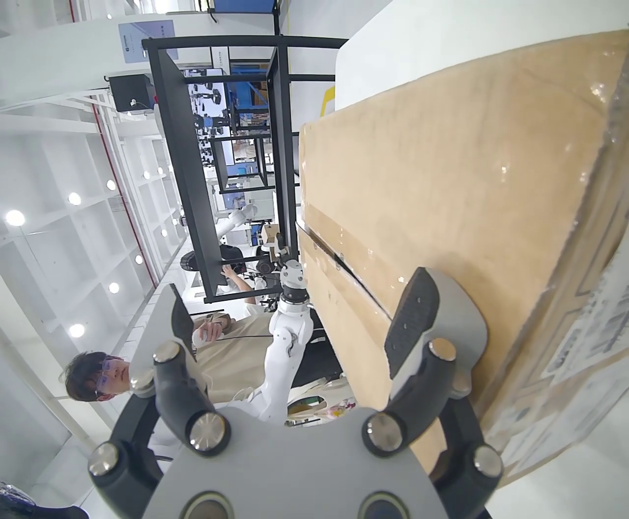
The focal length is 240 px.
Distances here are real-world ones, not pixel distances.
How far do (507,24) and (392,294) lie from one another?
0.255m

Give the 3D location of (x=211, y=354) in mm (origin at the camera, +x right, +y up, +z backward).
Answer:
(-387, -383, -942)

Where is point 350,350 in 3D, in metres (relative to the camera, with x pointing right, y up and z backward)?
(0.039, -0.086, -0.219)

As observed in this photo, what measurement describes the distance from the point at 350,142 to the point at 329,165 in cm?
4.1

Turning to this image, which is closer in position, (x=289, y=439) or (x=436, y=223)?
(x=289, y=439)

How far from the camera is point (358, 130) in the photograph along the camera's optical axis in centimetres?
13.9

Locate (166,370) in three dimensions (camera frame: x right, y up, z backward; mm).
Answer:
(-43, -34, -71)

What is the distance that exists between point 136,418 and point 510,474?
0.219 metres

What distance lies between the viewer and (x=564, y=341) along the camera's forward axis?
7.5 cm

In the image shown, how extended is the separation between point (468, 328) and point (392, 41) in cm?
43.5

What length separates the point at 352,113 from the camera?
144 millimetres

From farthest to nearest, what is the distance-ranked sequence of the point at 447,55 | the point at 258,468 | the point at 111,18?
the point at 111,18 > the point at 447,55 > the point at 258,468

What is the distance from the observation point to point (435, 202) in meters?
0.105

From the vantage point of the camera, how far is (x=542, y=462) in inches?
5.89

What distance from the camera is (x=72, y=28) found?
9.149 feet

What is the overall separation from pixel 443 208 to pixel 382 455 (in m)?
0.093

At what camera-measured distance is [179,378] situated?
6.9 centimetres

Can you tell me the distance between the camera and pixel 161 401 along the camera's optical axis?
6.5 cm

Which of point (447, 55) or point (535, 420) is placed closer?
point (535, 420)

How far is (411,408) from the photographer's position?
0.207ft

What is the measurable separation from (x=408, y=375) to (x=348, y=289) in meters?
0.132

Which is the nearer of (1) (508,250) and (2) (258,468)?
(2) (258,468)

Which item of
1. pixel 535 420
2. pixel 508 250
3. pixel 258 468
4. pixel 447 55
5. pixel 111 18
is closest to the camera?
pixel 258 468
